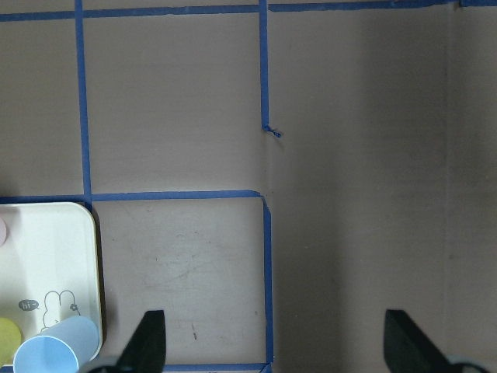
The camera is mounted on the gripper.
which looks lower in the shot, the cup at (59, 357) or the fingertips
In the shot, the cup at (59, 357) appears lower than the fingertips.

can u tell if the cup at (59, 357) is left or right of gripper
It's left for the cup at (59, 357).

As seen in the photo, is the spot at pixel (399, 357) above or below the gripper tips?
The spot at pixel (399, 357) appears below the gripper tips in the photo.

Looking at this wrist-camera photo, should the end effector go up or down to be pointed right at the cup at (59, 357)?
Camera frame says down.

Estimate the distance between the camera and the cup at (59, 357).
Close to 47 cm.

